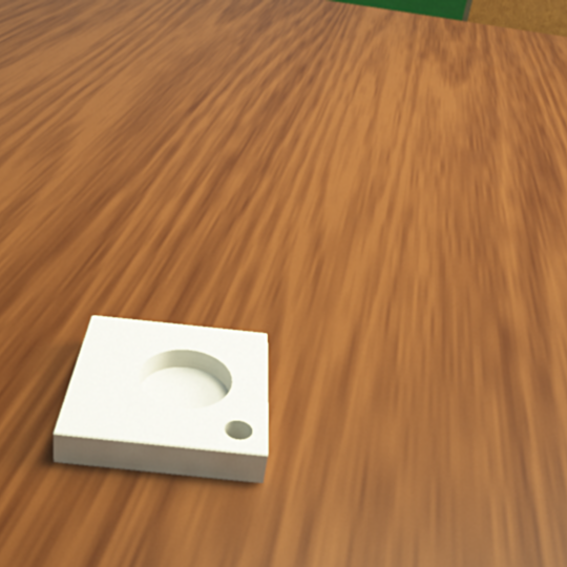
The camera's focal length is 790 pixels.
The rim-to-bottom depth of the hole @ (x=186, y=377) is 0.9 cm.
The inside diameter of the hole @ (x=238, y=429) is 1.0 cm.
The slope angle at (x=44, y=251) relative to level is 0°.
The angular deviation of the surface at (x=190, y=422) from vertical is 90°.
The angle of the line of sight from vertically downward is 59°.
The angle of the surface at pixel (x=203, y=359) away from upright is 0°.
